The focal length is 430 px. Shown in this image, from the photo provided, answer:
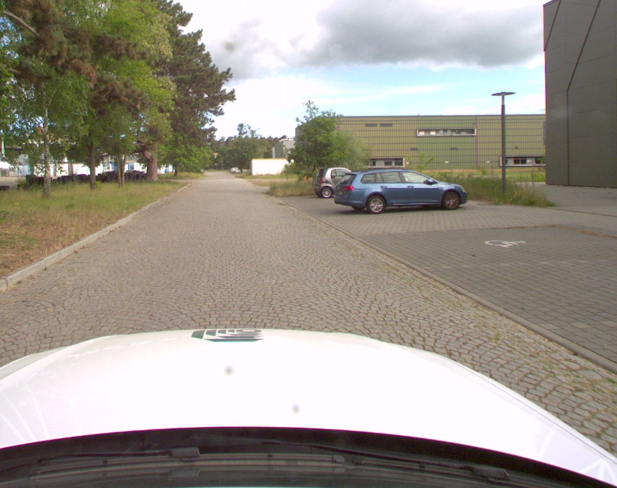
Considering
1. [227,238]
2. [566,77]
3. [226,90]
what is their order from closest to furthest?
[227,238], [566,77], [226,90]

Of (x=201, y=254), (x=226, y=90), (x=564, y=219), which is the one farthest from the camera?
(x=226, y=90)

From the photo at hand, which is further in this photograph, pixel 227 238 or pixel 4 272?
pixel 227 238

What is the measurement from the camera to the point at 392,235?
10627 millimetres

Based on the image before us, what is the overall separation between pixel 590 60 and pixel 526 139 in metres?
67.7

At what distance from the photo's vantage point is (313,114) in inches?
1026

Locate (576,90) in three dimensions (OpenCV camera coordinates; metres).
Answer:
(13.17, -7.79, 23.81)

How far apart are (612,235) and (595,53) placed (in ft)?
55.1

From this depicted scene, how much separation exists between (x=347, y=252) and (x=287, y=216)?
6044 mm

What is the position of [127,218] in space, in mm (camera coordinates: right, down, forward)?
(-5665, -692, 12560)

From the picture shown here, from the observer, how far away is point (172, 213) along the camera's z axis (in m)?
14.3

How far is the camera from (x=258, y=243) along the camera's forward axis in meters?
8.73

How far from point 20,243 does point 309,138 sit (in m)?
20.0

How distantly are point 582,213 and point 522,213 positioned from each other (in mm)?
1410

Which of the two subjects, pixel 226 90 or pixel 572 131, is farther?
pixel 226 90

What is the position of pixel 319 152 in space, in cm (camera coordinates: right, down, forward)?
(49, -538, 2573)

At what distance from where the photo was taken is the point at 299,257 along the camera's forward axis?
760 cm

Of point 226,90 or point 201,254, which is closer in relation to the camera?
point 201,254

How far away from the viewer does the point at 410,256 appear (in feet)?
27.5

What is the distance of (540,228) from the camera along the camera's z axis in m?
11.4

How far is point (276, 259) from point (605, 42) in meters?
22.5

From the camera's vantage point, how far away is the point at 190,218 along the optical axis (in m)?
12.8

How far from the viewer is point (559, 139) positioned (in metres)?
25.4
